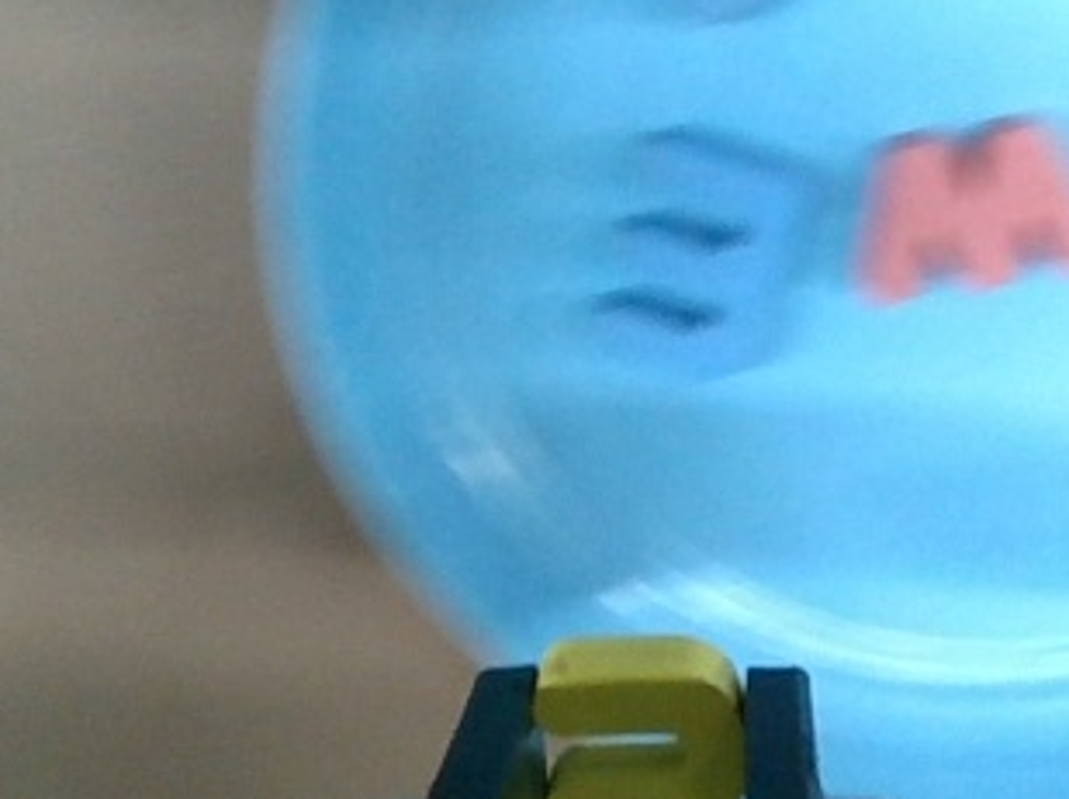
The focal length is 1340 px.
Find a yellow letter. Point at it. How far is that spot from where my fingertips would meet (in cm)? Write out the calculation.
Where the fingertips would meet: at (642, 735), depth ≈ 16.4 cm
Yellow letter: at (638, 741), depth ≈ 14.7 cm
Forward = object depth − fingertip depth = 14.7 − 16.4 = -1.7 cm
Right of the fingertips ≈ 0.1 cm
Down from the fingertips ≈ -0.5 cm
Total distance = √(forward² + right² + down²) = √((-1.7)² + 0.1² + (-0.5)²) = 1.8 cm
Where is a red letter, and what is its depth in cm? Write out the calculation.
Location: (987, 205)
Edge pixels: (966, 136), (991, 286)
Apparent size = √((991 − 966)² + (286 − 136)²) = 152 px
True size ≈ 2.2 cm
Distance = focal length × true size ÷ apparent size = 1340 × 2.2 ÷ 152 = 19.4 cm
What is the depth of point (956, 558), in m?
0.213
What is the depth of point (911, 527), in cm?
21.2
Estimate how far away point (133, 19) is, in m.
0.200
